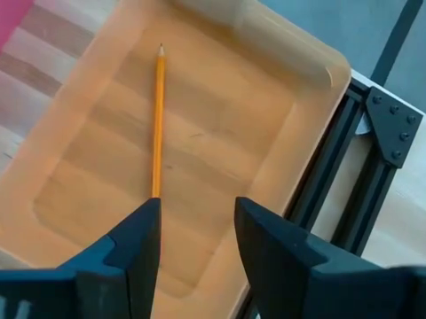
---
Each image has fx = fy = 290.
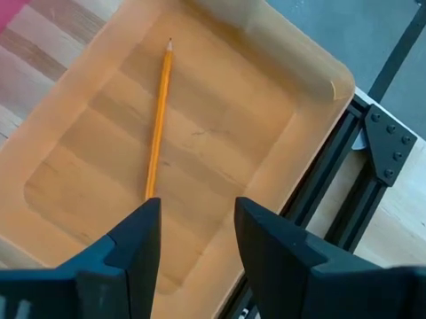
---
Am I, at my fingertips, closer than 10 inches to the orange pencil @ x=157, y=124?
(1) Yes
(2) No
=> (1) Yes
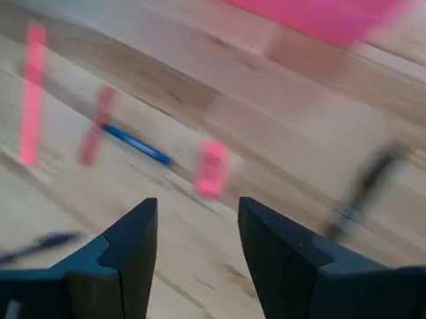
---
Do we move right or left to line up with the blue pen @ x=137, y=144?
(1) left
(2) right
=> (1) left
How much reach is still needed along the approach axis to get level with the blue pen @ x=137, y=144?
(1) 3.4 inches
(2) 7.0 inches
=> (2) 7.0 inches
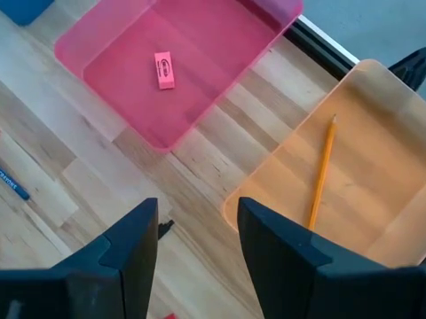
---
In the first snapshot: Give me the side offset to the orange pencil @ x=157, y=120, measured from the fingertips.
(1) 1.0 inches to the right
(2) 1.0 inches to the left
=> (2) 1.0 inches to the left
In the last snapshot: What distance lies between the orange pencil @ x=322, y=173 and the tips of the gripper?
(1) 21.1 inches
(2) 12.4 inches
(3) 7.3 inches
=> (2) 12.4 inches
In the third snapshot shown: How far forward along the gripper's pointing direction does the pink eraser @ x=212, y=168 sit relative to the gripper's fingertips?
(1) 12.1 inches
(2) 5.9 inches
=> (2) 5.9 inches
